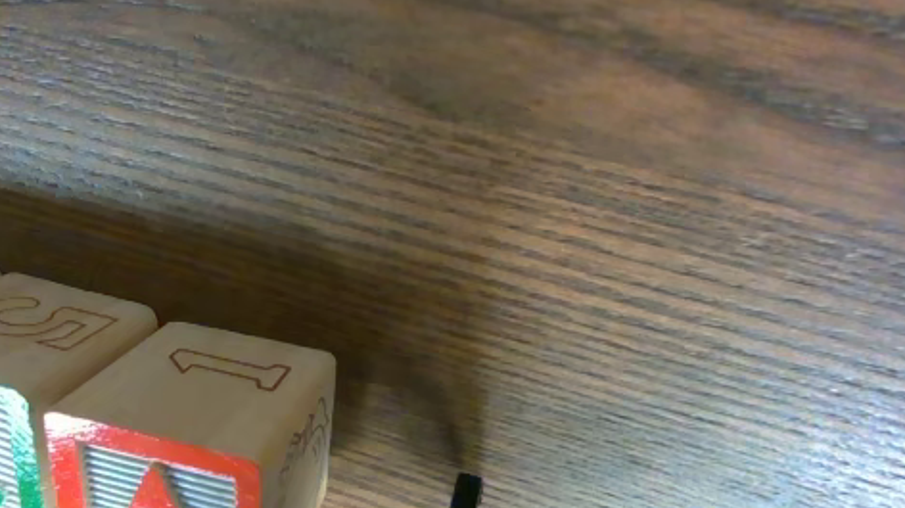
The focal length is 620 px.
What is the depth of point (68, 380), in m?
0.085
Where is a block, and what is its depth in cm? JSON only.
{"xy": [188, 436], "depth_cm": 7.8}
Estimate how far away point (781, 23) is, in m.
0.069
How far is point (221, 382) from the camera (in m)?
0.089
